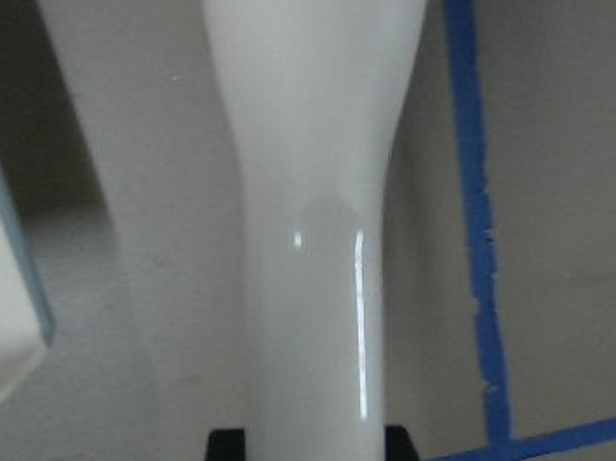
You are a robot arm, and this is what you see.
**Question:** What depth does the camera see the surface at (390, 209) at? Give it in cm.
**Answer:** 27.5 centimetres

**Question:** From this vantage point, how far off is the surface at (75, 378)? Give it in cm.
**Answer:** 27.6 centimetres

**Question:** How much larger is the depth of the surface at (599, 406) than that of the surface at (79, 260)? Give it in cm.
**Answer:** 4.9 centimetres

